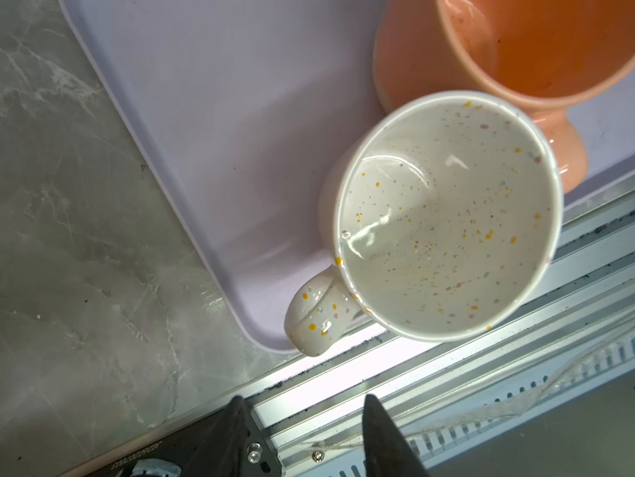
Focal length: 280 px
Query: Pushing it toward the image centre, which direction does the white speckled mug seen at (440, 207) go: left or right?
Result: left
Query: After turning the image 90 degrees clockwise, is the orange mug seen at (541, 54) below or above the white speckled mug seen at (440, 207)?
Result: below
Query: Taking max over x of the image's centre point and the orange mug seen at (541, 54), which would be picked, the object or the centre?
Result: the object
